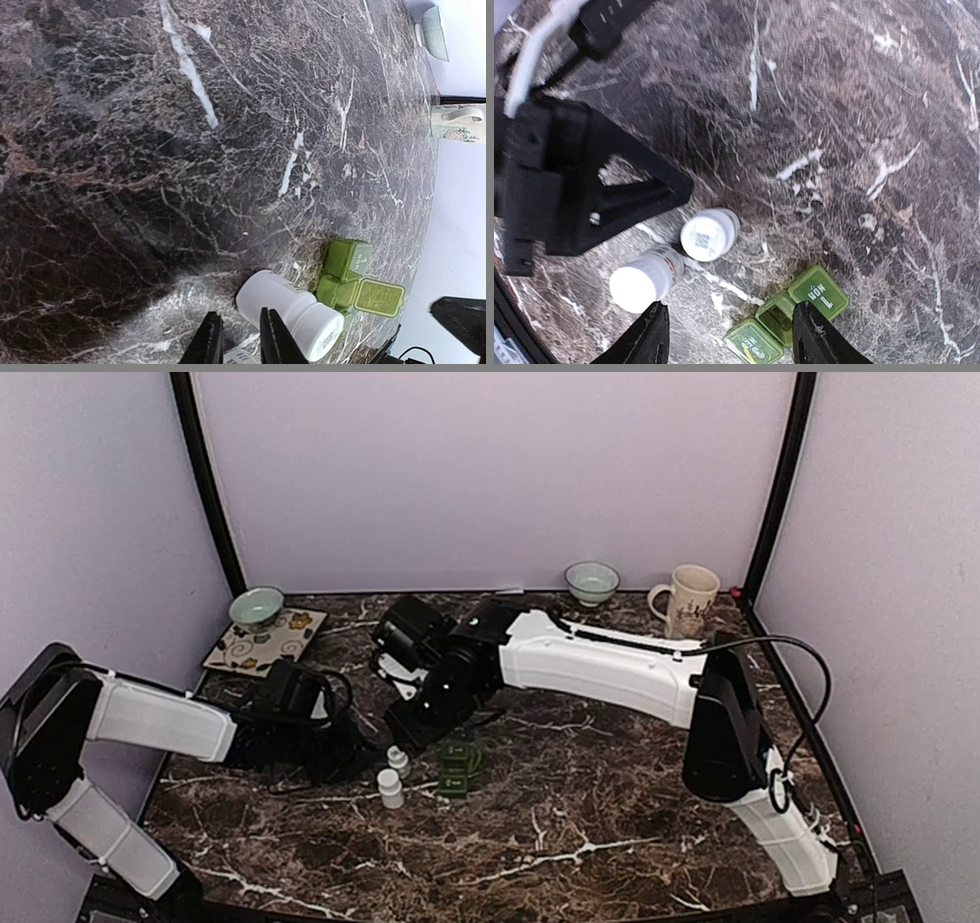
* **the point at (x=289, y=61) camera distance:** 13.1 cm
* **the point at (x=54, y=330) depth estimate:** 6.9 cm
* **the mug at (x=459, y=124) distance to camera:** 40.2 cm
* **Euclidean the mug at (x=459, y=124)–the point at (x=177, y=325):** 61.1 cm
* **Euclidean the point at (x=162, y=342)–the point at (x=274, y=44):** 15.6 cm
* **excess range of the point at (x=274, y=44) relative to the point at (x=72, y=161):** 5.1 cm
